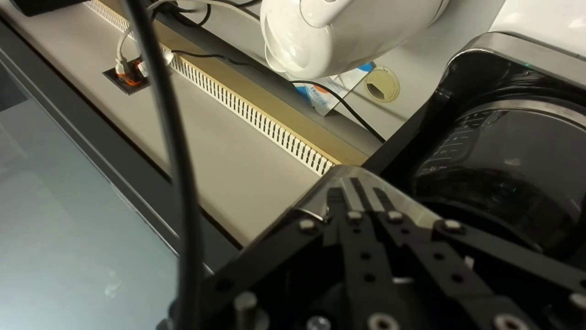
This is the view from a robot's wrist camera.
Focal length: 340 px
### From this vantage point, how far off is the wall at (237, 169)? (Unit: millimeters) Format: JSON
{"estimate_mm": 641}

### Identify whichever of point (474, 148) and point (243, 310) lies farther from the camera. Format: JSON
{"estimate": "point (474, 148)"}

### From where the camera sits, does point (455, 178) lie nearer than point (111, 55)? Format: JSON
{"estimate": true}

### camera distance: point (538, 188) less than point (35, 178)? Format: JSON
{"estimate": true}

### How far off is the wall at (237, 169) from point (111, 55)? (Unit: millimeters) Format: JSON
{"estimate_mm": 508}

### Using depth, how far is point (26, 180) from point (35, 178)? (Unit: millimeters) Format: JSON
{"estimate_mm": 20}

